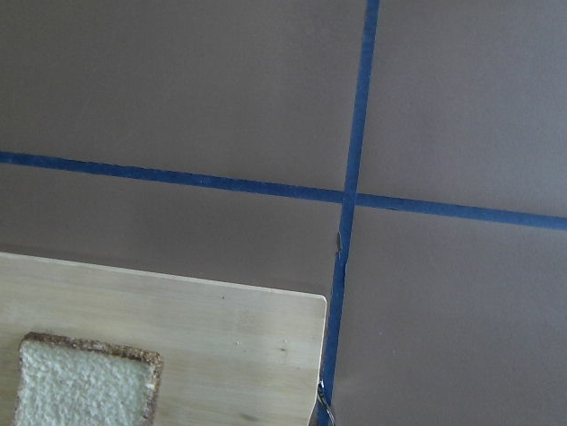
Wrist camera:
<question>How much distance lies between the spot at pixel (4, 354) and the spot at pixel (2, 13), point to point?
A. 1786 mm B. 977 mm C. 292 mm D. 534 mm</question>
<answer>C.</answer>
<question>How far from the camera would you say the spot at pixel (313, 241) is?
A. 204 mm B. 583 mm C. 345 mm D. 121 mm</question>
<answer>C.</answer>
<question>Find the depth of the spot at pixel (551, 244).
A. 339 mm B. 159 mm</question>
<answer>A.</answer>
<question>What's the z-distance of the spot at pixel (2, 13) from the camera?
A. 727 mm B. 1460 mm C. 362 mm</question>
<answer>C.</answer>
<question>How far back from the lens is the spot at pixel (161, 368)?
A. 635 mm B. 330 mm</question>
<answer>B.</answer>
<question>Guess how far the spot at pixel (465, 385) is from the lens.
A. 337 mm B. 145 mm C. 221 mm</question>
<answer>A.</answer>
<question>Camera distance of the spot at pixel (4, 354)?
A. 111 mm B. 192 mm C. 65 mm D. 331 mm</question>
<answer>D.</answer>
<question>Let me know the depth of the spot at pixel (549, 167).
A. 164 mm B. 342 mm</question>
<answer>B.</answer>
